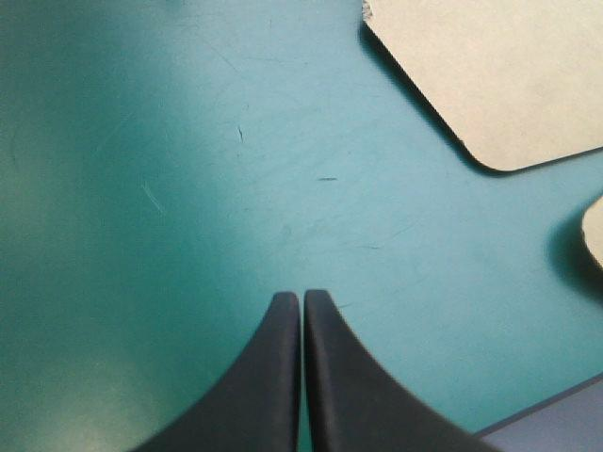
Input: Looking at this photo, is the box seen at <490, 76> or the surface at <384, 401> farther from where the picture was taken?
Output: the box seen at <490, 76>
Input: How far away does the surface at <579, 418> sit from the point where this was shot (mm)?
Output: about 201 mm
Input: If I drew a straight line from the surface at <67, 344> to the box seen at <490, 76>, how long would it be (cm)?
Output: about 24.8 cm
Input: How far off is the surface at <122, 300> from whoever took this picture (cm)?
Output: about 21.7 cm
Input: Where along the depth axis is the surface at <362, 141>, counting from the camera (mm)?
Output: about 242 mm
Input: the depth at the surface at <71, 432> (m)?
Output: about 0.200 m
